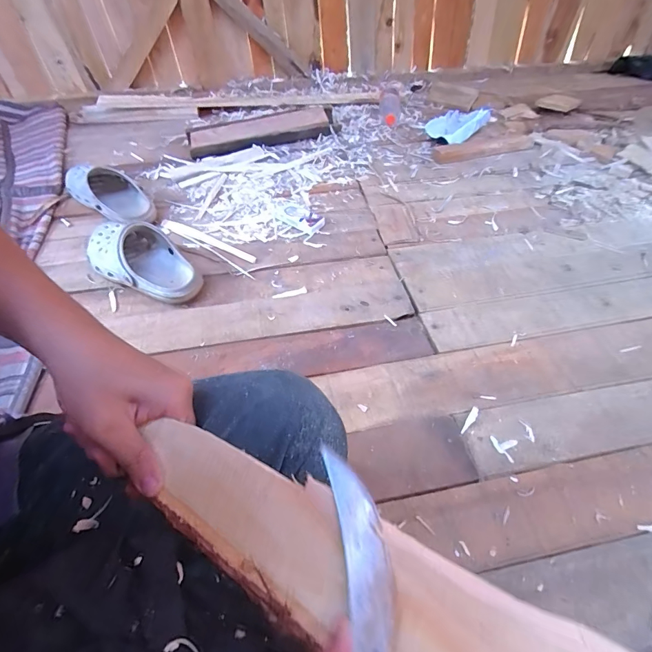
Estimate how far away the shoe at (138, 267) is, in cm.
71.7
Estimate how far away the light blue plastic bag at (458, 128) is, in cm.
113.1
